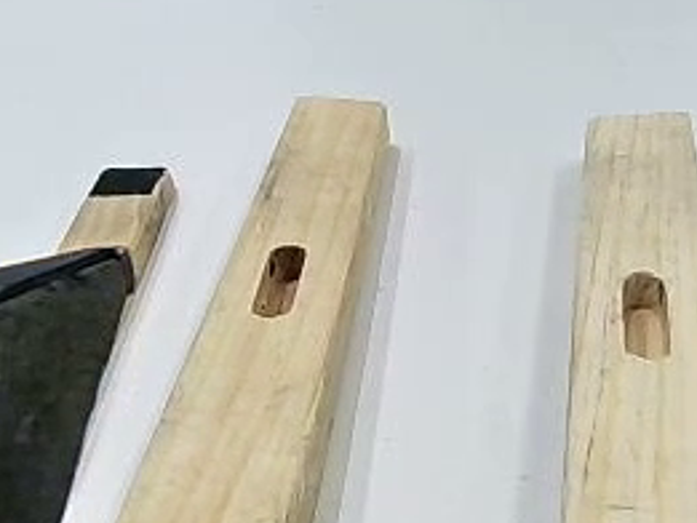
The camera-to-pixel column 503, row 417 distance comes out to 8 inches.
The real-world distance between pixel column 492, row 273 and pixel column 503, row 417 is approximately 2 inches.
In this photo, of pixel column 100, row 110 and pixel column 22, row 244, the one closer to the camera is pixel column 22, row 244.
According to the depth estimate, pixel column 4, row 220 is 11 inches from the camera.
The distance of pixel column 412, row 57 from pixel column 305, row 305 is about 8 inches.
